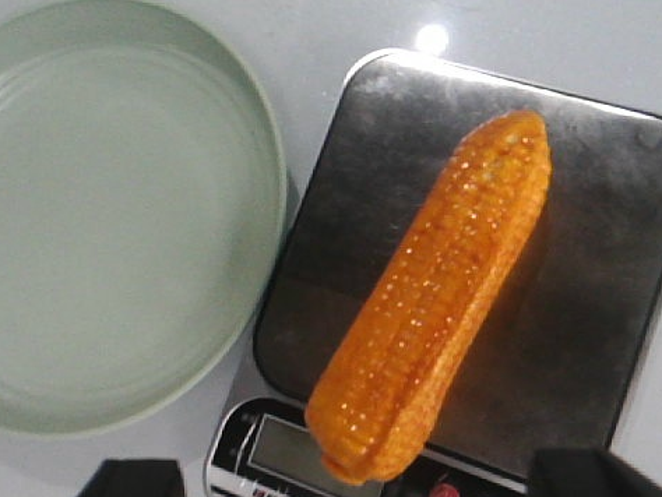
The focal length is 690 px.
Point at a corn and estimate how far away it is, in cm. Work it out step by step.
Location: (435, 313)
Endpoints: (334, 476), (542, 122)
Size in the image = √((542 - 334)² + (476 - 122)²) = 411 px
Physical size ≈ 13.5 cm
Depth = focal length · physical size / size in the image = 690 · 13.5 / 411 = 22.7 cm
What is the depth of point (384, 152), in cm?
26.8
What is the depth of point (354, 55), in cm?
31.3
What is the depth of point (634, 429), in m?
0.274
